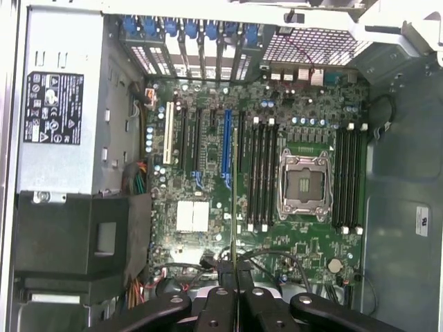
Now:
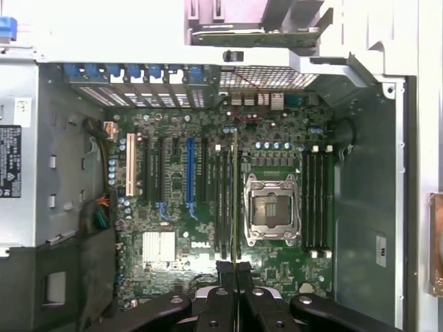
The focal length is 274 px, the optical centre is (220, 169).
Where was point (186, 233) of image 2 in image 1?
[219, 204]
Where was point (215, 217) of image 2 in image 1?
[249, 189]
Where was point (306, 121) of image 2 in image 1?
[341, 100]
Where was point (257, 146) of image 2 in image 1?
[294, 122]
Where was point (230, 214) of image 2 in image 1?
[264, 187]
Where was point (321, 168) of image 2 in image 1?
[354, 146]
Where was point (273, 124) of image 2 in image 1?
[310, 100]
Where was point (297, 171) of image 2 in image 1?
[330, 148]
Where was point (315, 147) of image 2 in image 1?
[351, 125]
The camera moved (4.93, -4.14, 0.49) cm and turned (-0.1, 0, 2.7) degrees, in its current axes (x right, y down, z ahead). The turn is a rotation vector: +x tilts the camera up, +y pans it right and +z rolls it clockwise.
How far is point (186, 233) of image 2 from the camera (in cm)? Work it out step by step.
In image 1: (219, 204)
Lens distortion: small
With the camera's turn undone = (219, 204) rotated by (0.1, 0, -2.7) degrees = (221, 204)
Parallax in x = 221 − 186 = 35 px
Pixels from centre = 221 − 220 = 1 px
Depth = (focal length × move right − pixels from centre × move ahead) / parallax = (274 × 4.93 − 1 × 0.49) / 35 = (1350.82 − 0.49) / 35 = 1350.33 / 35 = 38.6 cm
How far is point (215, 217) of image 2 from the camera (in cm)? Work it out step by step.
In image 1: (249, 189)
Lens distortion: small
With the camera's turn undone = (249, 189) rotated by (0.1, 0, -2.7) degrees = (250, 187)
Parallax in x = 250 − 215 = 35 px
Pixels from centre = 250 − 220 = 30 px
Depth = (focal length × move right − pixels from centre × move ahead) / parallax = (274 × 4.93 − 30 × 0.49) / 35 = (1350.82 − 14.7) / 35 = 1336.12 / 35 = 38.2 cm
